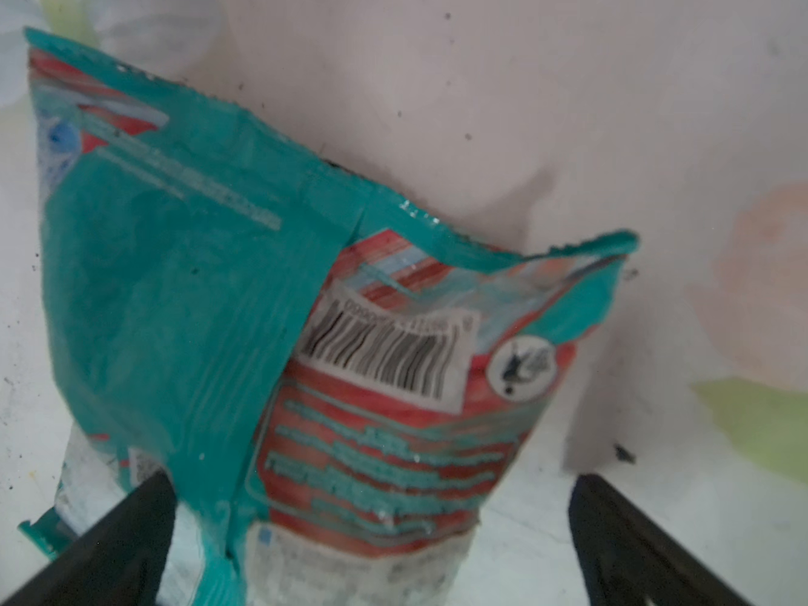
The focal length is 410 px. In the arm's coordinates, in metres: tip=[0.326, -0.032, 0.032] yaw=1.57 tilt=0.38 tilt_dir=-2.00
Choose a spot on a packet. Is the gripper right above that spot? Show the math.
Packet: pixel (389, 343)
Spot straight below the gripper: (375, 493)
Offset right in the image ~ 0.005 m
Offset up in the image ~ 0.041 m
Image right, in the arm's axes = (cos(yaw), sin(yaw)) = (cos(1.57), sin(1.57)) = (0.001, 1.000)
Image up, in the arm's axes = (-sin(yaw), cos(yaw)) = (-1.000, 0.001)
Move = offset right * image right + offset up * image up = 0.005 * (0.001, 1.000) + 0.041 * (-1.000, 0.001) = (-0.041, 0.005) m
New position = tip + move = (0.326, -0.032) + (-0.041, 0.005) = (0.285, -0.027) m
Distance to move = sqrt((-0.041)**2 + 0.005**2) = 0.041 m
Lined up (within 0.02 m)? 0.041 >= 0.02, so no
